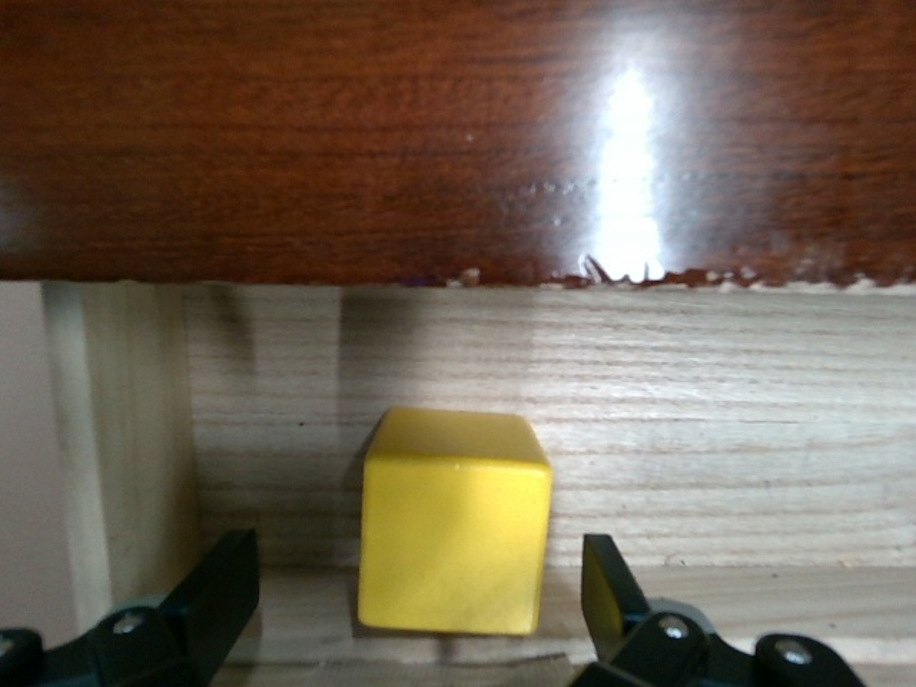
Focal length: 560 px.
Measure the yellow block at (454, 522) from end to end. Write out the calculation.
Physical size ≈ 6.3 cm
Endpoints: (447, 632), (462, 413)
Size in pixels = √((462 - 447)² + (632 - 413)²) = 220 px
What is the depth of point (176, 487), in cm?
17.7
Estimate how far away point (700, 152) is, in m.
0.097
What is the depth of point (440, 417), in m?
0.180
